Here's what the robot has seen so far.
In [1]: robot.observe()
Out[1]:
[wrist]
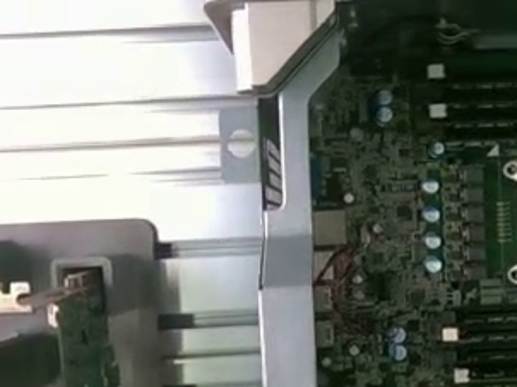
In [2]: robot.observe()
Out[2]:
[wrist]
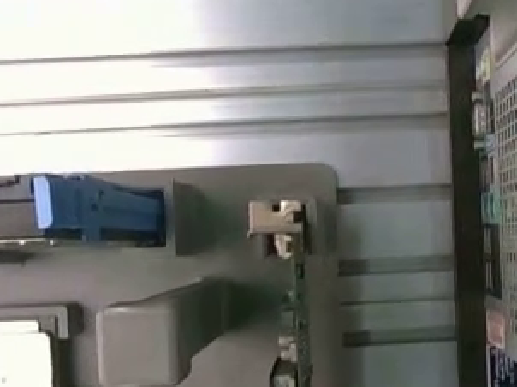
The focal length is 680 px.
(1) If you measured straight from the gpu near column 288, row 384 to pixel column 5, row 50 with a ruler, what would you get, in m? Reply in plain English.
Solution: Straight line: 0.248 m.
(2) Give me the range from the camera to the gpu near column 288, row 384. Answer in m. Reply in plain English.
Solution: Depth: 0.294 m.
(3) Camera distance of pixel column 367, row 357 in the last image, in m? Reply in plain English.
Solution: Pixel column 367, row 357 in the last image sits about 0.367 m away.
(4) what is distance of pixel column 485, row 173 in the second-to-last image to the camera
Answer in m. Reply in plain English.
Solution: I'd estimate 0.346 m.
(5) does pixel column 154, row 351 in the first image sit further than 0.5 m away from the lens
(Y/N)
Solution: N.
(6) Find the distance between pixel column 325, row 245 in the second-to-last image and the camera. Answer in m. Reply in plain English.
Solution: The camera is 0.326 m from pixel column 325, row 245 in the second-to-last image.
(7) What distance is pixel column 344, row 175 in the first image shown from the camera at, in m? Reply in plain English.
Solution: Close to 0.356 m.
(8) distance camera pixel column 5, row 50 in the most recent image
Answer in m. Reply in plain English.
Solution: It's 0.407 m away.
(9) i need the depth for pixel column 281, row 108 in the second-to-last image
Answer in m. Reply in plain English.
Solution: Roughly 0.227 m.
